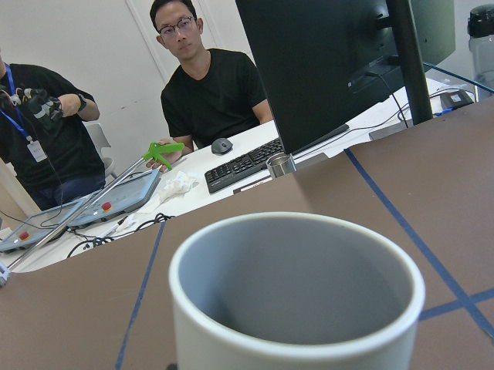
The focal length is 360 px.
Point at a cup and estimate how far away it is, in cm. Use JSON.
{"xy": [287, 290], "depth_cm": 15.8}
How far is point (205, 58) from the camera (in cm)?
148.8
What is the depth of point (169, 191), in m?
1.113
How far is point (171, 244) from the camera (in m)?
0.656
